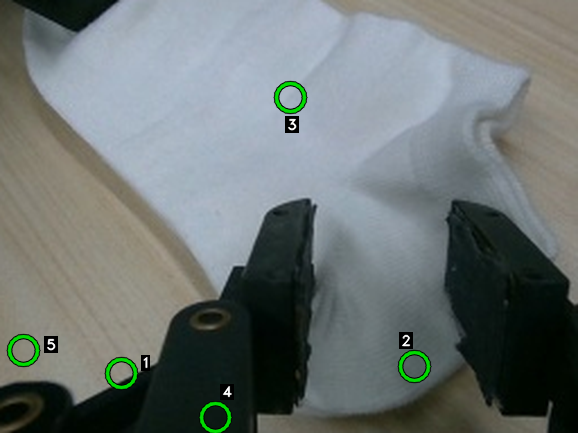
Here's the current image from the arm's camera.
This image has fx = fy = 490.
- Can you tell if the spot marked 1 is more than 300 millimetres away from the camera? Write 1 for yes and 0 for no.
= 0
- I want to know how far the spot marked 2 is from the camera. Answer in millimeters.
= 88
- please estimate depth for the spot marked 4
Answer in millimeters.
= 53
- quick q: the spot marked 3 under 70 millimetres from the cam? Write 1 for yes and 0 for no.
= 0
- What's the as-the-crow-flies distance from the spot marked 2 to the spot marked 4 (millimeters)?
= 47
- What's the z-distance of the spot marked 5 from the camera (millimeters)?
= 129
